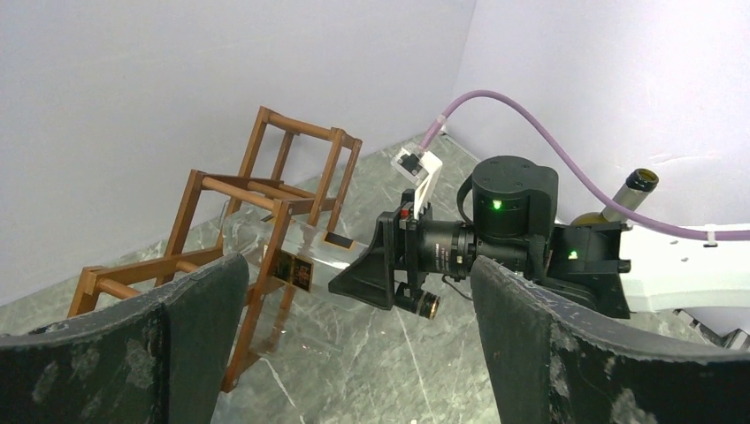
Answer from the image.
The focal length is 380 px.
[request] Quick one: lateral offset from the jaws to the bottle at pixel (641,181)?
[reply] About 0.305m right, I think.
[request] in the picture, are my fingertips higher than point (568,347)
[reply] Yes.
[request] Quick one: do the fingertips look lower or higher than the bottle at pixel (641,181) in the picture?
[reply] In the picture, the fingertips appear lower than the bottle at pixel (641,181).
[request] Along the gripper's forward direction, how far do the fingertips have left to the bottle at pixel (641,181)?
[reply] Roughly 0.220m.
